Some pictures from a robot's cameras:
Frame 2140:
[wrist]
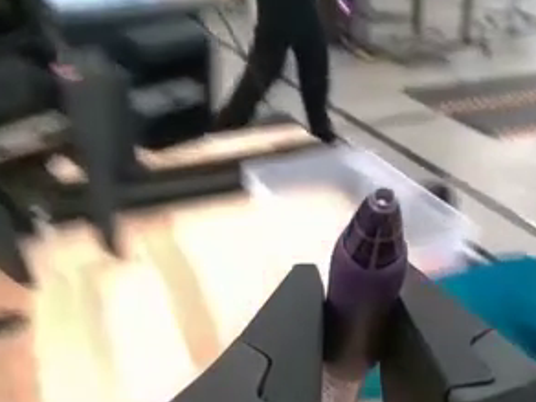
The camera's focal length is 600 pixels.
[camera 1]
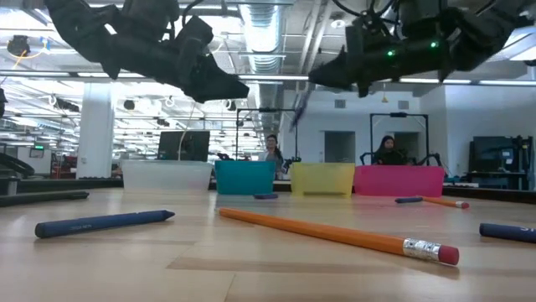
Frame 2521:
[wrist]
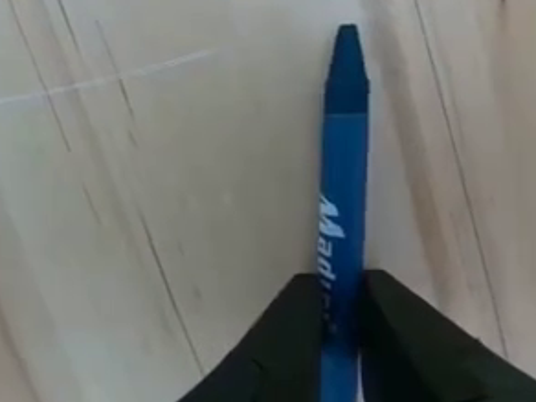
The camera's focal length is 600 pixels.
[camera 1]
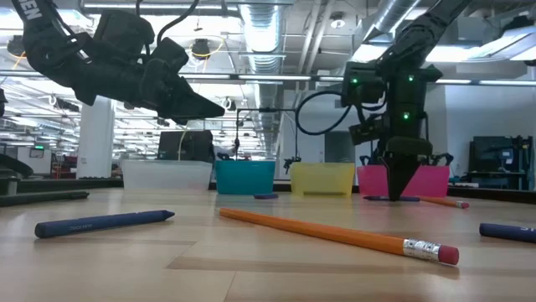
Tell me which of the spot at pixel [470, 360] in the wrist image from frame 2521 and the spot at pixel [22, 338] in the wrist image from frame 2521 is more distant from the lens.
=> the spot at pixel [22, 338] in the wrist image from frame 2521
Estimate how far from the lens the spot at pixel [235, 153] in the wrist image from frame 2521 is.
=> 0.11 m
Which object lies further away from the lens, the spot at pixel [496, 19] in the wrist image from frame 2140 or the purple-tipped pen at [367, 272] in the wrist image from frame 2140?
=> the spot at pixel [496, 19] in the wrist image from frame 2140
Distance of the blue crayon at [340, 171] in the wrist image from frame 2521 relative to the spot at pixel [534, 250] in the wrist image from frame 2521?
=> 0.04 m
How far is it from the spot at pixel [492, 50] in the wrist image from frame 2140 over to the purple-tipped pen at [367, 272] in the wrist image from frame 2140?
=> 5.13 m
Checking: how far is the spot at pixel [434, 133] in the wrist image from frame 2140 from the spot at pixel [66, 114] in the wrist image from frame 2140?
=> 3.14 m
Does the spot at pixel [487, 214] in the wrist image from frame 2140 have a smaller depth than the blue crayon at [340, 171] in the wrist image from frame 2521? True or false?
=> false
